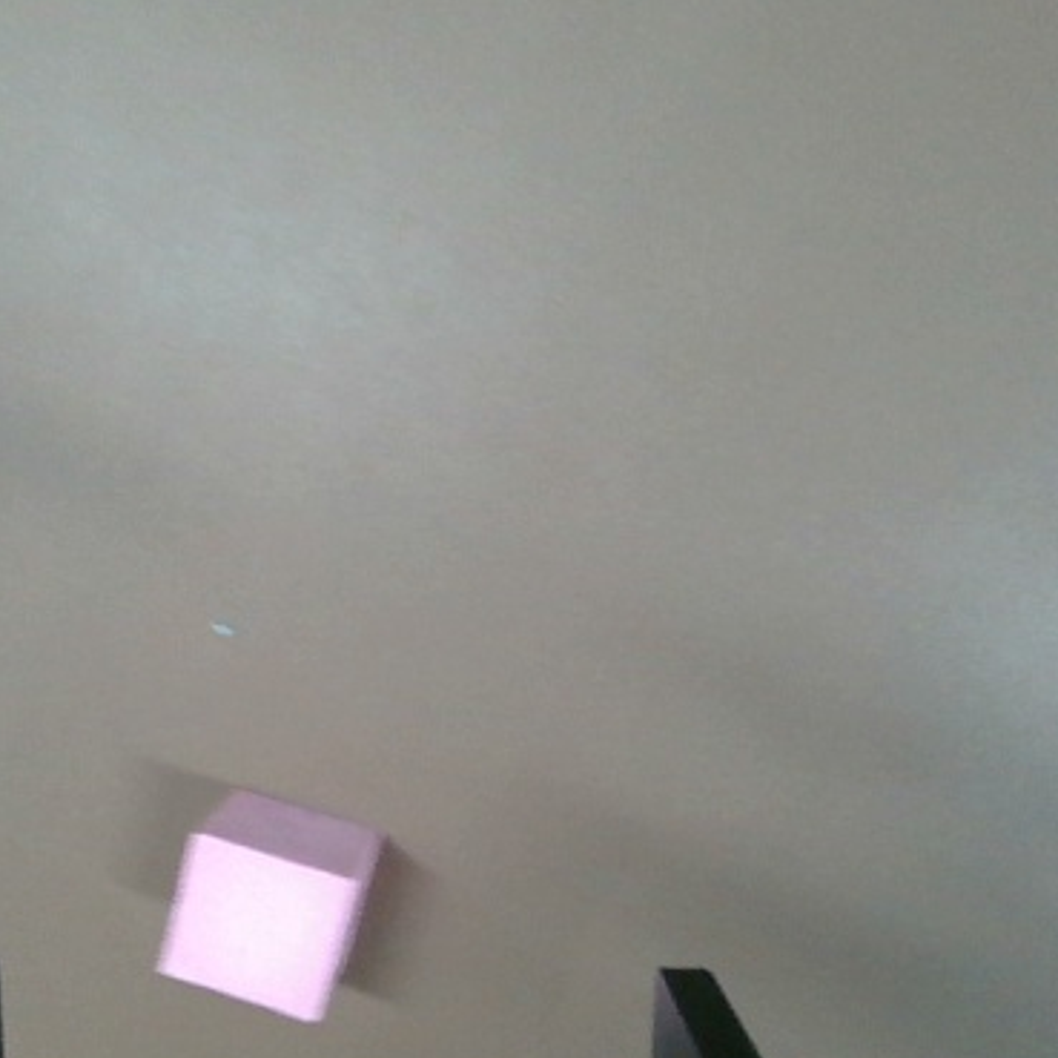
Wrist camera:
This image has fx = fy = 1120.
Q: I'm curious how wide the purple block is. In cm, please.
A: 6.8
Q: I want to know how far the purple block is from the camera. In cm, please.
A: 41.7
